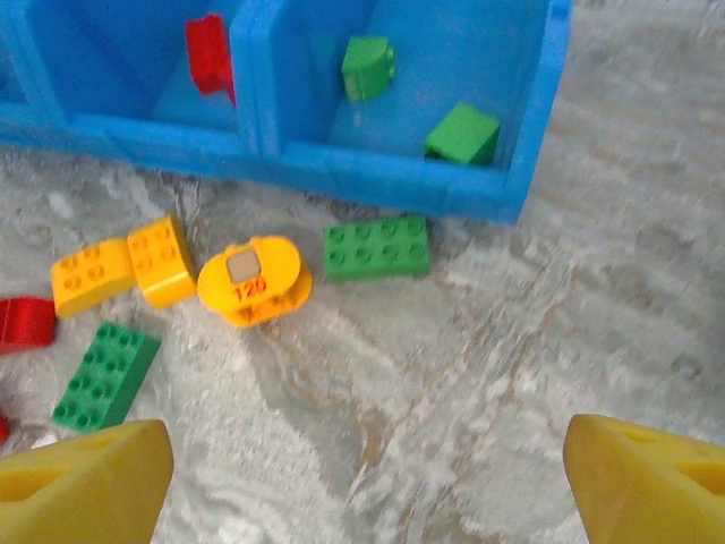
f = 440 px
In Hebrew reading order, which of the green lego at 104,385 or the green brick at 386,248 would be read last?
The green lego.
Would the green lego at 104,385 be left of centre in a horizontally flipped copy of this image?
No.
